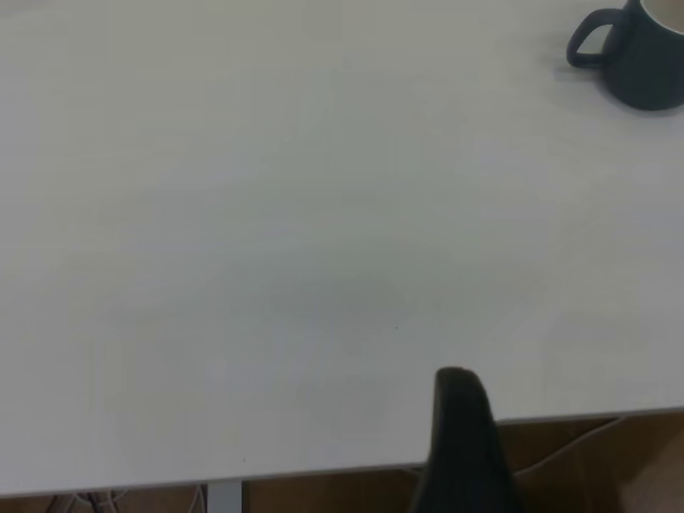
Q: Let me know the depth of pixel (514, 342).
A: Close to 0.488m.
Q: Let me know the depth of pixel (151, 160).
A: Close to 0.558m.
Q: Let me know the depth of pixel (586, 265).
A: Close to 0.515m.
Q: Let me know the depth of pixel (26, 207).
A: Close to 0.540m.
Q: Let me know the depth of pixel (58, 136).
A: Close to 0.570m.
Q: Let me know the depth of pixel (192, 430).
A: Close to 0.462m.
